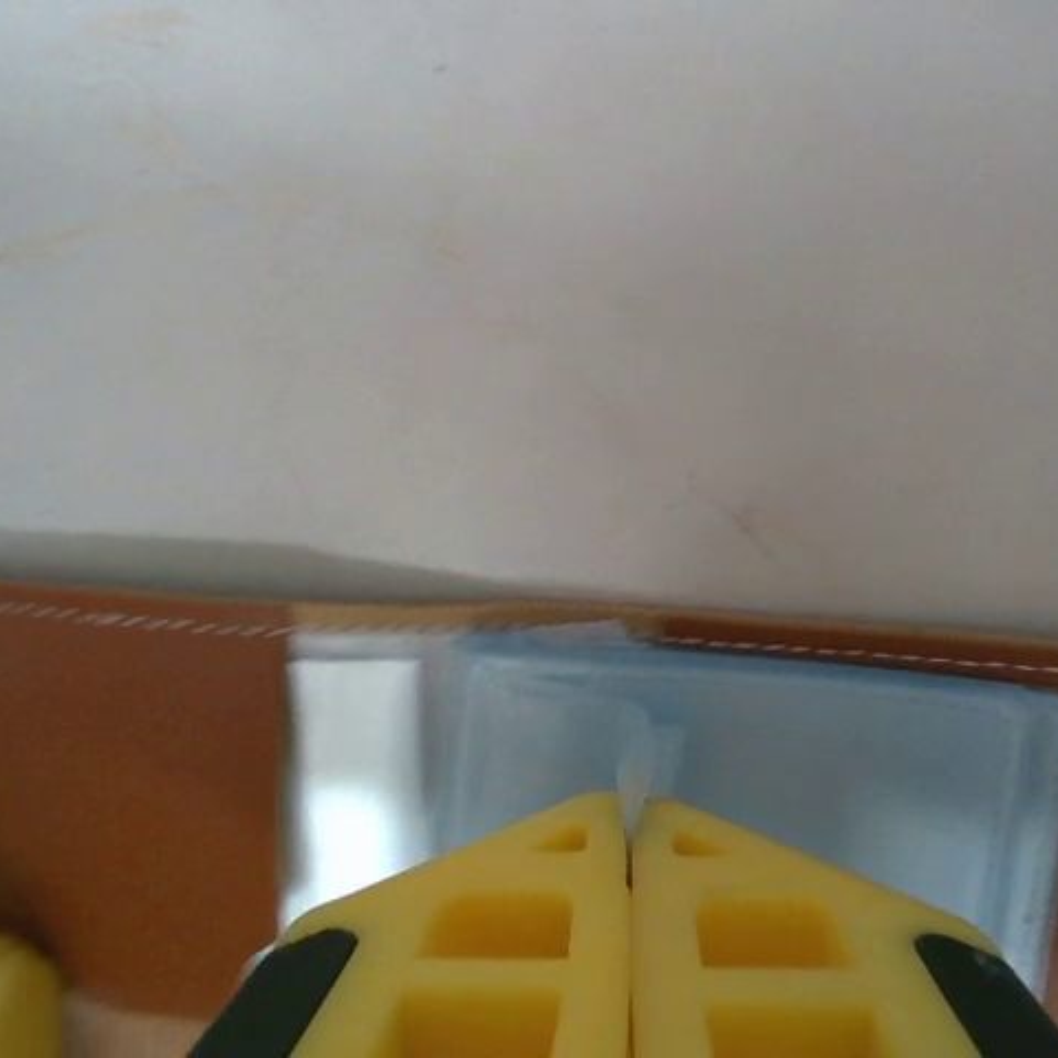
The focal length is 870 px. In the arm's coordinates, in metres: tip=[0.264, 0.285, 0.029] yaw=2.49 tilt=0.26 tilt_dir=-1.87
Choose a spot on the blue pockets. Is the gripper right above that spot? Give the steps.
Blue pockets: at (847, 761)
Going straight down, the gripper lands at: (640, 797)
Gap right in the image ≈ 0.024 m
Gap up in the image ≈ 0.005 m
Image right, in the arm's axes = (cos(yaw), sin(yaw)) = (cos(2.49), sin(2.49)) = (-0.795, 0.606)
Image up, in the arm's axes = (-sin(yaw), cos(yaw)) = (-0.606, -0.795)
Move = gap right * image right + gap up * image up = 0.024 * (-0.795, 0.606) + 0.005 * (-0.606, -0.795) = (-0.022, 0.011) m
New position = tip + move = (0.264, 0.285) + (-0.022, 0.011) = (0.242, 0.296) m
Distance to move = sqrt((-0.022)^2 + 0.011^2) = 0.025 m
Lined up (within 0.02 m)? 0.025 >= 0.02, so no
